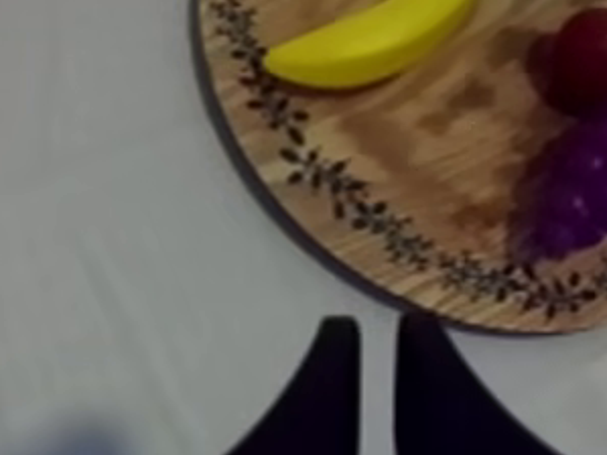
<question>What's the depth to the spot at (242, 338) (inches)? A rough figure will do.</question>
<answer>13</answer>
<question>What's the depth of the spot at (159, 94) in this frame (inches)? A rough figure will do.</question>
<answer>15</answer>
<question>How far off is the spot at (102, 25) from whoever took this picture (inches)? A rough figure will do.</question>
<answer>15</answer>
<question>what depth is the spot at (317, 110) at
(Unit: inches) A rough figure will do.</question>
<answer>15</answer>
